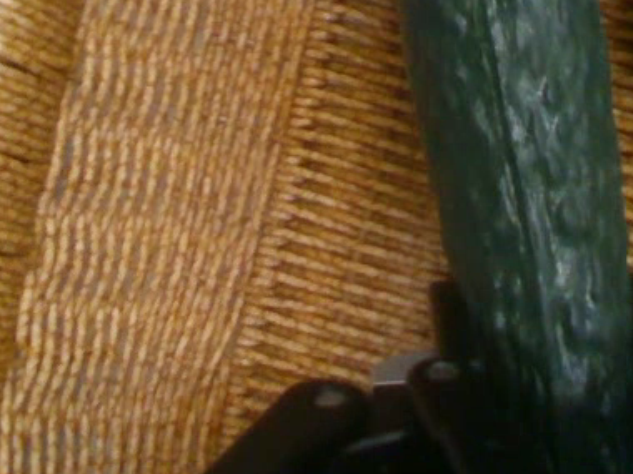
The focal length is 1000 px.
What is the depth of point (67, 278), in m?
0.24
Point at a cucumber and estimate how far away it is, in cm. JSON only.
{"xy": [510, 74], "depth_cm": 15.2}
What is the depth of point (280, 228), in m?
0.26
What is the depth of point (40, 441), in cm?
23.7
